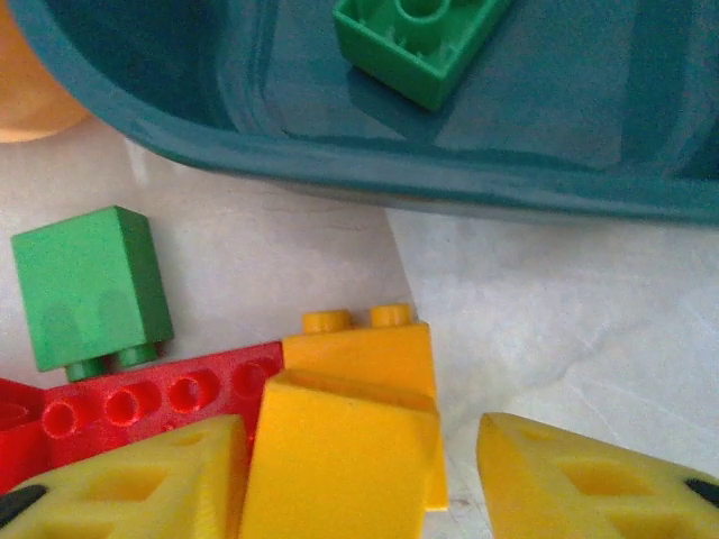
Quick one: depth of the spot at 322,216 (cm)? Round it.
That's 13 centimeters.

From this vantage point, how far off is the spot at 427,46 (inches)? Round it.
Roughly 4 inches from the viewpoint.

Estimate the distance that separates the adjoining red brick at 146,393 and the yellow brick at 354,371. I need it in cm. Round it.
Around 5 centimeters.

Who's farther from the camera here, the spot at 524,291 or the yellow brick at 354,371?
The spot at 524,291 is further away.

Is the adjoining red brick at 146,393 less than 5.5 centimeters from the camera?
No

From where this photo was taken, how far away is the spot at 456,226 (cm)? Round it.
12 centimeters.

